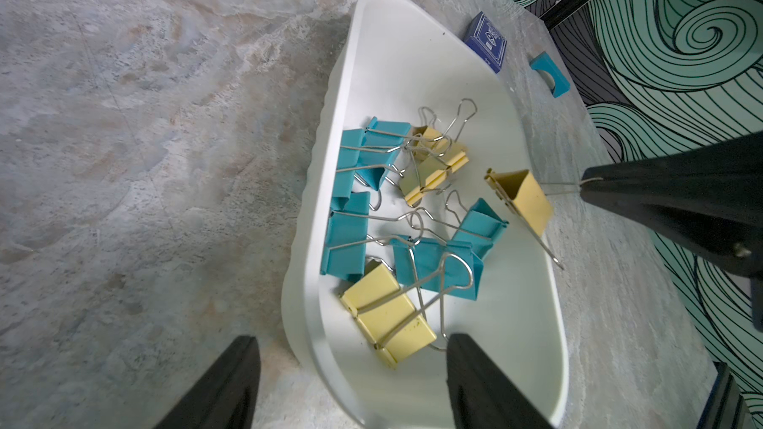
fingertip distance (the teal metal binder clip at (x=483, y=222)): 0.139 m
